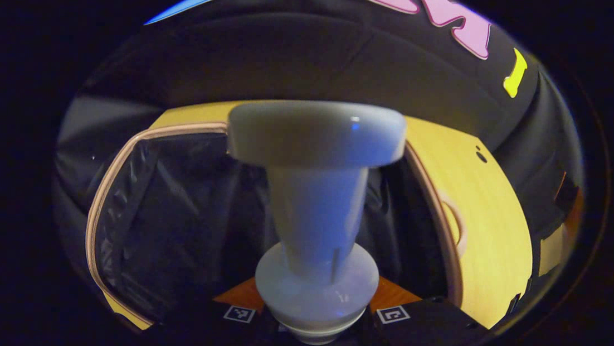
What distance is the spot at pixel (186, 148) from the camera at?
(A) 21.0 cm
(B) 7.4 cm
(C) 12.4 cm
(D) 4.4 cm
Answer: A
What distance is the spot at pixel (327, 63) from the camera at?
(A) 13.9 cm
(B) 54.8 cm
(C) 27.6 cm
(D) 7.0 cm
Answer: C
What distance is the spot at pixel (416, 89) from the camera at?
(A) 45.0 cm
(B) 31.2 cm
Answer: B
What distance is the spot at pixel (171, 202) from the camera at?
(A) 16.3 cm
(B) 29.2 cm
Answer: A
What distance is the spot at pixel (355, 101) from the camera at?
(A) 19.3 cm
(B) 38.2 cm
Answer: B
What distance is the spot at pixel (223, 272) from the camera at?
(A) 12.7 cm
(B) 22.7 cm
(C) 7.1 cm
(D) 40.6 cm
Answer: A
